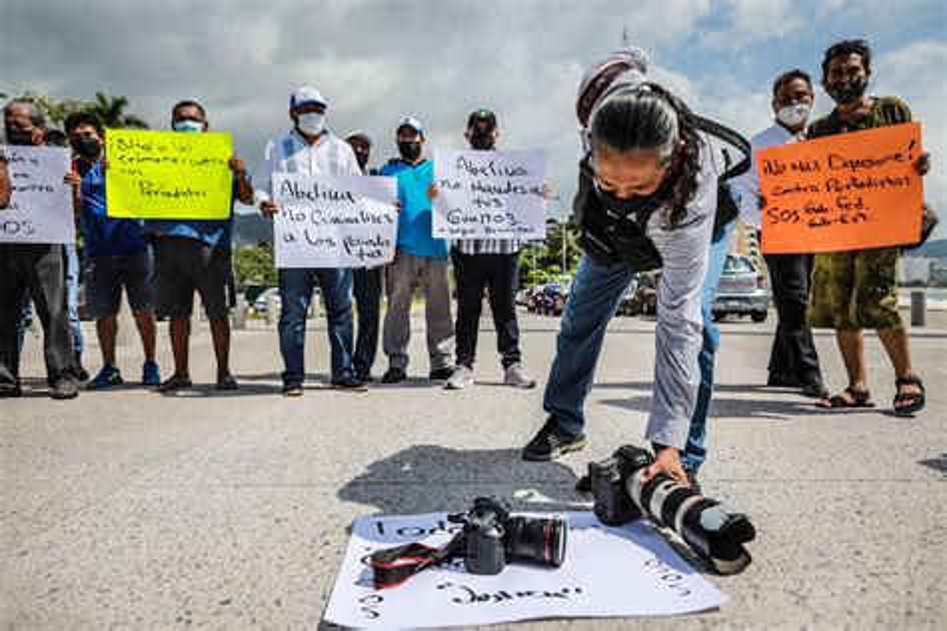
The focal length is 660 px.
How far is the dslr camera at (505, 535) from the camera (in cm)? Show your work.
Edge pixels: (457, 535), (567, 535)
Real size ~ 27.4 cm
Apparent size = 567 - 457 = 110 px
Distance from the camera = focal length * real size / apparent size = 660 * 27.4 / 110 = 164.4 cm
